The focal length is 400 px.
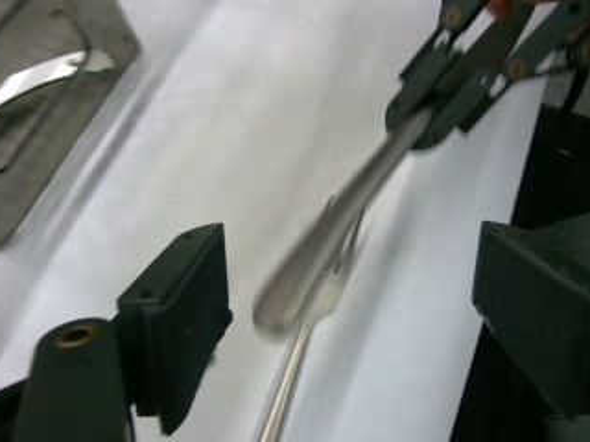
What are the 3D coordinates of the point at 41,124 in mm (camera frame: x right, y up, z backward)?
(-127, 49, -209)

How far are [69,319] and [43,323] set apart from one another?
1.3 centimetres

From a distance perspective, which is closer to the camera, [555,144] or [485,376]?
[485,376]

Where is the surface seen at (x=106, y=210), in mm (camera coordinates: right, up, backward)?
(-104, 6, -228)

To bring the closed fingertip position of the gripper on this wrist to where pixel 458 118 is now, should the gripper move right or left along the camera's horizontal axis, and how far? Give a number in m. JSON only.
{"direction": "right", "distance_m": 0.047}

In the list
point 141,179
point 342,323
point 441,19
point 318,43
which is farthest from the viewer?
point 318,43

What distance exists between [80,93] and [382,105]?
0.172 metres

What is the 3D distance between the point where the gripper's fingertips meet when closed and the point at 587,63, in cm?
10.5

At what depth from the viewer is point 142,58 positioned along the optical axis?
25.7cm

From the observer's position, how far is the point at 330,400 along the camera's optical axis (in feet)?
0.641

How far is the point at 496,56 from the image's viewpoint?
14.8cm

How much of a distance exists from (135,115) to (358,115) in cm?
13.4

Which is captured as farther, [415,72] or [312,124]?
[312,124]

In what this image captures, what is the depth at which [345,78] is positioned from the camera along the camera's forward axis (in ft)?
0.819

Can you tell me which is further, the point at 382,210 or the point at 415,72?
the point at 382,210

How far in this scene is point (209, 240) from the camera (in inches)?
3.63

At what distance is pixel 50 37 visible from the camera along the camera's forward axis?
7.58 inches

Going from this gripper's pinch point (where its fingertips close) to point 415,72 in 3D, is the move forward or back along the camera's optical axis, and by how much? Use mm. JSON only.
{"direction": "forward", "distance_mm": 42}

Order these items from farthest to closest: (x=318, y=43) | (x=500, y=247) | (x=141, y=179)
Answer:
(x=318, y=43) > (x=141, y=179) > (x=500, y=247)

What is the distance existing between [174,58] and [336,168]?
4.96 inches

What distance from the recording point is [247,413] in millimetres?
195

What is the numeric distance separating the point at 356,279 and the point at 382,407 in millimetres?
65

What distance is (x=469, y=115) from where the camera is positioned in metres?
0.152

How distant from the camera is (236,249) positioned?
21.9cm

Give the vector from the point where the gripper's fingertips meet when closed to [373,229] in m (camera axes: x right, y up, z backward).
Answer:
(0.027, 0.003, -0.107)

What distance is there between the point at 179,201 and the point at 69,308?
0.255ft

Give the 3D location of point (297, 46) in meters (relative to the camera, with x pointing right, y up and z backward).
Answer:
(0.002, 0.112, -0.257)
